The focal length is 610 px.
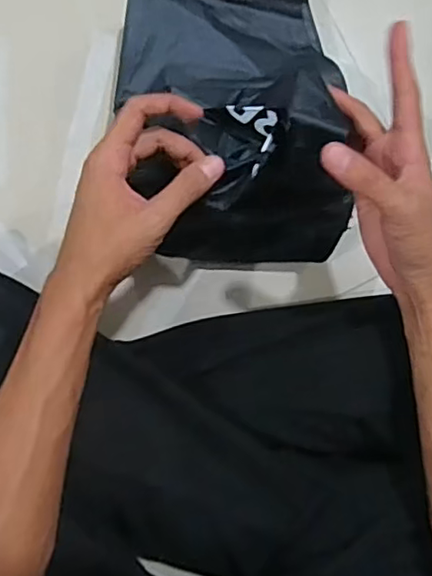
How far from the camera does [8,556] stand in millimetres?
358

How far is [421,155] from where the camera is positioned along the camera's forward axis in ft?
1.327

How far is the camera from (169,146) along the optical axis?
428mm

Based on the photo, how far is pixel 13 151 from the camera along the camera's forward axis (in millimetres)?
574

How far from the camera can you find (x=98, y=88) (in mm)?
569

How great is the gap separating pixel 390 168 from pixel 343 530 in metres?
0.273

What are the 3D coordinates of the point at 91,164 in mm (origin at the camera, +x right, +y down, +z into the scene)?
(-81, -83, 396)

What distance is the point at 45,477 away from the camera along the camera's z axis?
1.249 feet

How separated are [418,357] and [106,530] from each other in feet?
0.814

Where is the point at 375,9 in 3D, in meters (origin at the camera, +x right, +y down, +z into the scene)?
(0.162, -0.282, 0.582)

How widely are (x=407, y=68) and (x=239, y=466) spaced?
0.324 metres

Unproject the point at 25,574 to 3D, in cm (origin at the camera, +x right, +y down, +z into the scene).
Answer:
(-10.5, 15.6, 36.7)

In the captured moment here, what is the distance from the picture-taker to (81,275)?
0.395m

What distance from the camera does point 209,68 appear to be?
531 millimetres

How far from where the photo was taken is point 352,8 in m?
0.583

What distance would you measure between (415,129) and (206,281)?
249mm
